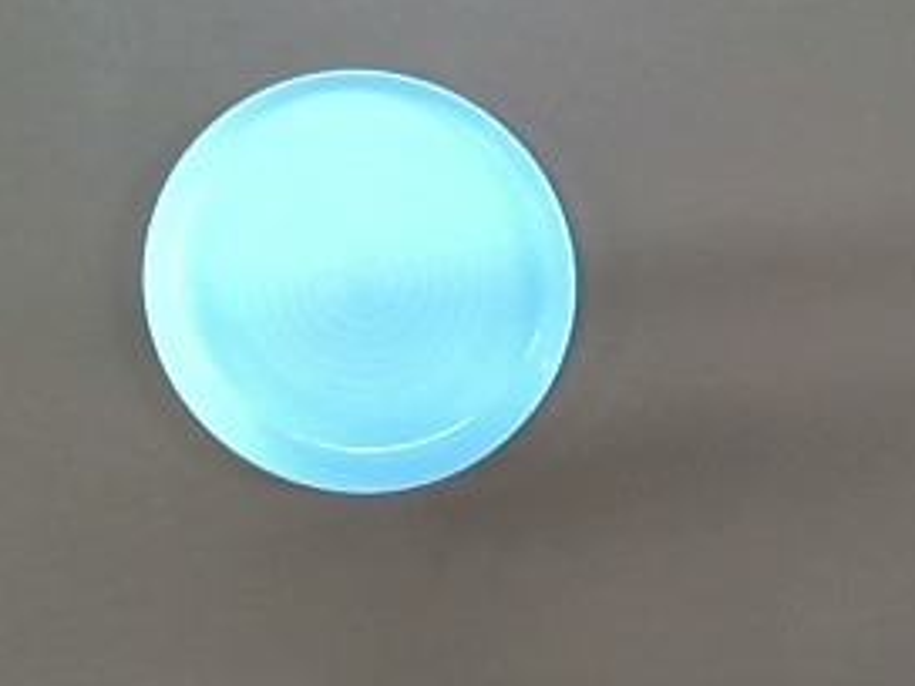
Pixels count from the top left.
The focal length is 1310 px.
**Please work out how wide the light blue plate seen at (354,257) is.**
roughly 18.4 centimeters

